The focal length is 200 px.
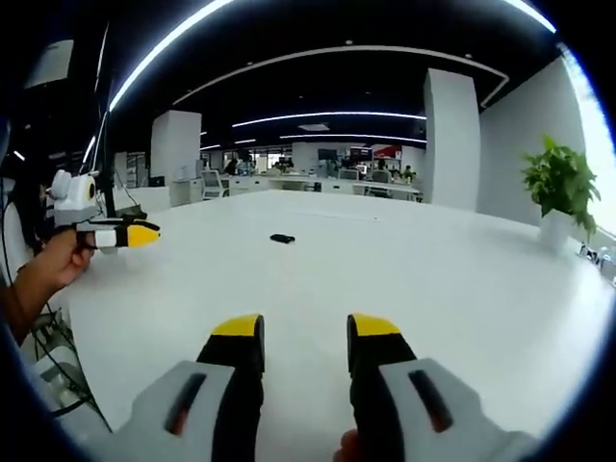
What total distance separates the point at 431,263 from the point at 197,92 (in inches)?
199.81

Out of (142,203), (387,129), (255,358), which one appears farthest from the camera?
(387,129)

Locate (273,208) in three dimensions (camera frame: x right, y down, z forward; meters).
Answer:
(-0.105, -0.072, 0.642)

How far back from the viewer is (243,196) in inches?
36.63

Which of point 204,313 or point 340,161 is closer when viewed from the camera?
point 204,313

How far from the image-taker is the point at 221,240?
1.134ft

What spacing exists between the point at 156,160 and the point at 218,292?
211.29 inches

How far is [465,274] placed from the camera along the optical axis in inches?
9.31

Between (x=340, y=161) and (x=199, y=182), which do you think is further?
(x=340, y=161)

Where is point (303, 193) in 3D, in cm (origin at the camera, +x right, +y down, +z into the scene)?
(-1.7, -19.3, 104.8)

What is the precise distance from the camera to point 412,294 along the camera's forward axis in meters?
0.200

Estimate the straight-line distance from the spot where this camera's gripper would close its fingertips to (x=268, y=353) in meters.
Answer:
0.049

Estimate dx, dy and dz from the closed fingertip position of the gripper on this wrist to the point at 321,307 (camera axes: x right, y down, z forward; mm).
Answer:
(3, 16, 52)

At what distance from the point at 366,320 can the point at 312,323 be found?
78 millimetres

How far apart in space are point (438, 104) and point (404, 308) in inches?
135.60

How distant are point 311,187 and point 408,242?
301.3 centimetres

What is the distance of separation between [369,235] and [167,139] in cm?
492.8

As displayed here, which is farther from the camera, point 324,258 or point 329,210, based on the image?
point 329,210

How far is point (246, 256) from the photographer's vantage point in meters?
0.286

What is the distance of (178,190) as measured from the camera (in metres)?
3.834

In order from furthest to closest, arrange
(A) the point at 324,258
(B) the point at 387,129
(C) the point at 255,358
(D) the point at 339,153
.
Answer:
(D) the point at 339,153 → (B) the point at 387,129 → (A) the point at 324,258 → (C) the point at 255,358

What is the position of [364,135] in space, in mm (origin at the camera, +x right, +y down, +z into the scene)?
(1533, -2556, 4857)

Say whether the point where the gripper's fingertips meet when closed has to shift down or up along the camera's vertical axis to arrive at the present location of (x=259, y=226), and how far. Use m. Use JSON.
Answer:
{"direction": "up", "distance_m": 0.064}

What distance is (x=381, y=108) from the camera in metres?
3.644

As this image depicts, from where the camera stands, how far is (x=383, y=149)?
496.2 centimetres

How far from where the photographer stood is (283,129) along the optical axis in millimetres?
5223

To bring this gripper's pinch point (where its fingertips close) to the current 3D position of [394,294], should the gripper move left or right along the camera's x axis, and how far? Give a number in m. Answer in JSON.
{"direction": "right", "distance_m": 0.085}
